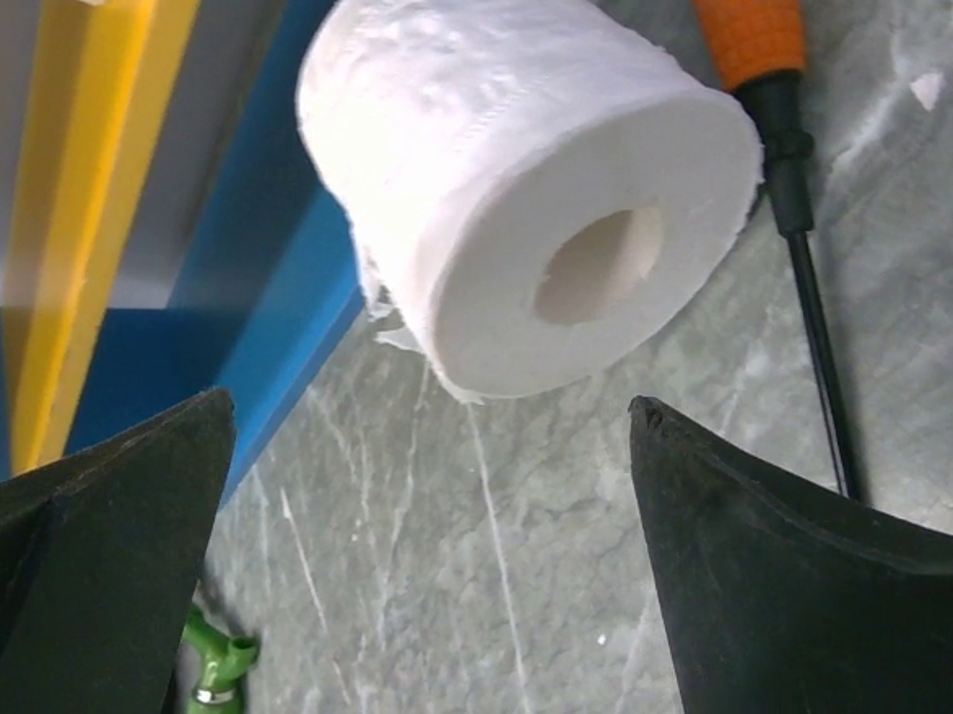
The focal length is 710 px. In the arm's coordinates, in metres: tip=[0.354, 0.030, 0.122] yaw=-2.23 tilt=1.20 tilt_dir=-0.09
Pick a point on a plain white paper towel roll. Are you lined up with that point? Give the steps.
Plain white paper towel roll: pixel (539, 165)
Spot straight below the gripper: (734, 390)
Offset right in the picture ~ 0.014 m, ignoring height (the point only appears left of the landing spot because of the viewpoint)
Offset up in the picture ~ 0.052 m
Picture right, in the arm's axes = (cos(yaw), sin(yaw)) = (cos(-2.23), sin(-2.23)) = (-0.612, -0.790)
Picture up, in the arm's axes = (-sin(yaw), cos(yaw)) = (0.790, -0.612)
Move = offset right * picture right + offset up * picture up = 0.014 * (-0.612, -0.790) + 0.052 * (0.790, -0.612) = (0.033, -0.043) m
Goal = tip + move = (0.354, 0.030) + (0.033, -0.043) = (0.387, -0.013) m
Distance to move = sqrt(0.033**2 + (-0.043)**2) = 0.054 m
Lined up (within 0.02 m)? 0.054 >= 0.02, so no
